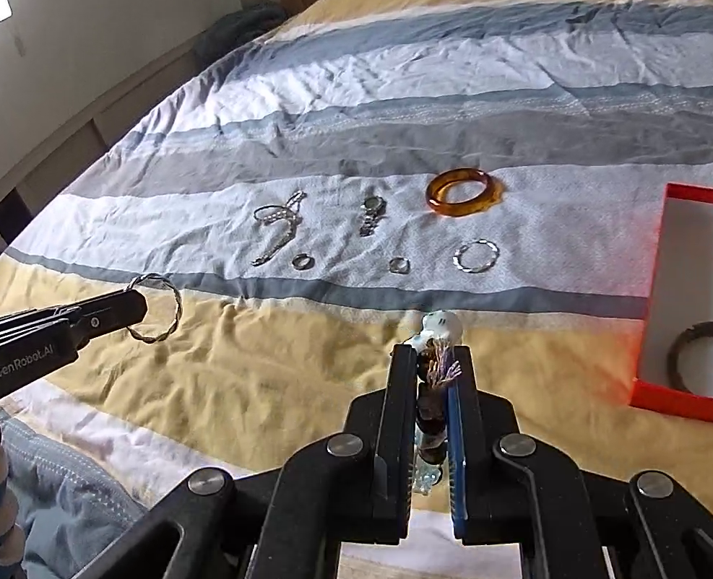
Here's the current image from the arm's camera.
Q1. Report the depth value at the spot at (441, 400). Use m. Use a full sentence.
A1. In camera coordinates, the spot at (441, 400) has a depth of 0.106 meters.

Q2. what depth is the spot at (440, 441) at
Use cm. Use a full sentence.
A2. In this image, the depth of the spot at (440, 441) is roughly 11.1 centimeters.

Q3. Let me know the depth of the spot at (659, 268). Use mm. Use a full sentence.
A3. The camera is separated from the spot at (659, 268) by 307 millimeters.

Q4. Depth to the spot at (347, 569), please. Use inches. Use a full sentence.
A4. The spot at (347, 569) lies at roughly 9.2 inches from the camera.

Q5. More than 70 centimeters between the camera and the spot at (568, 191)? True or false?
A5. false

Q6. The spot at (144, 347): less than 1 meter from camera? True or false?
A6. true

